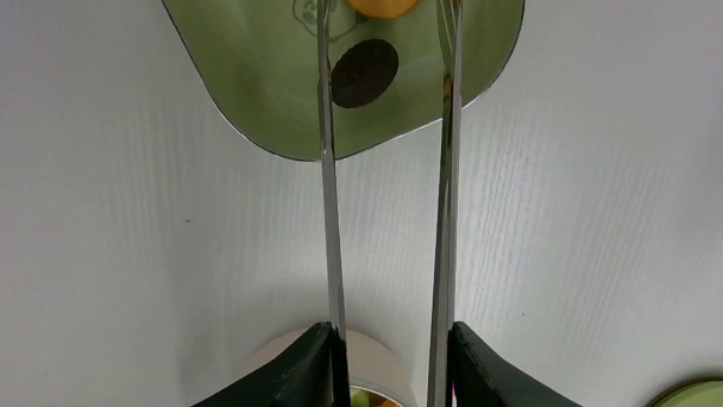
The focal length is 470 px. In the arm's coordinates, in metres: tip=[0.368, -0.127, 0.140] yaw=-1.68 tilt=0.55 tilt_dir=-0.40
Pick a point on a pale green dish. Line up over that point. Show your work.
Pale green dish: pixel (250, 38)
Going straight down, the gripper lands at: (355, 235)
Gap right in the image ≈ -0.046 m
Gap up in the image ≈ 0.100 m
Image right, in the arm's axes = (cos(yaw), sin(yaw)) = (cos(-1.68), sin(-1.68)) = (-0.109, -0.994)
Image up, in the arm's axes = (-sin(yaw), cos(yaw)) = (0.994, -0.109)
Move = gap right × image right + gap up × image up = -0.046 × (-0.109, -0.994) + 0.100 × (0.994, -0.109) = (0.104, 0.035) m
New position = tip + move = (0.368, -0.127) + (0.104, 0.035) = (0.472, -0.092) m
Length of the move = √(0.104² + 0.035²) = 0.110 m
Lined up to begin with (within 0.02 m)? 0.110 ≥ 0.02, so no
